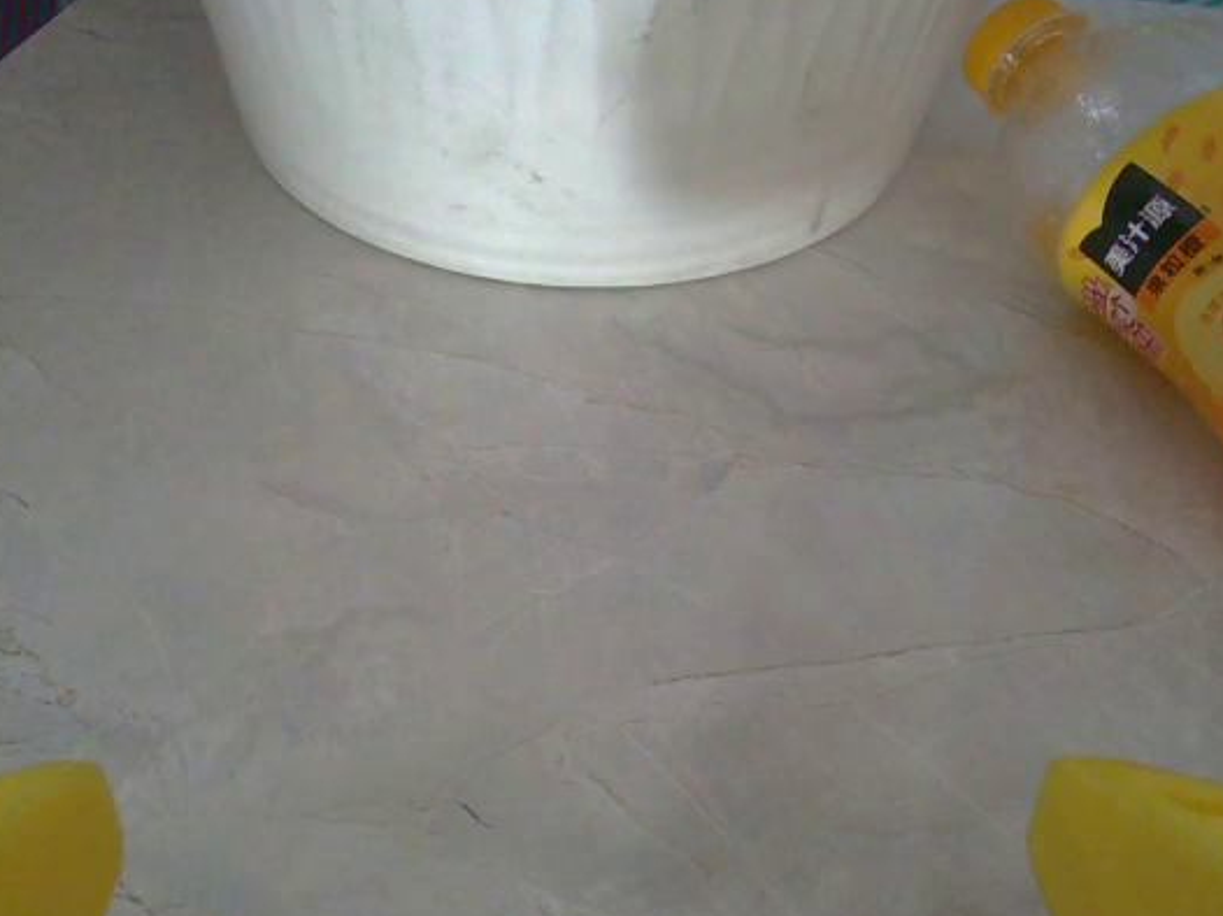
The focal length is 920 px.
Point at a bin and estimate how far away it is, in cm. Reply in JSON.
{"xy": [580, 68], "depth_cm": 18.9}
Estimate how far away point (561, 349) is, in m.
0.224
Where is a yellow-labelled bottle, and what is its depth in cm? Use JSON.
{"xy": [1207, 301], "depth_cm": 18.9}
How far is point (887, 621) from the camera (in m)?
0.178
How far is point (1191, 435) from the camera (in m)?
0.212
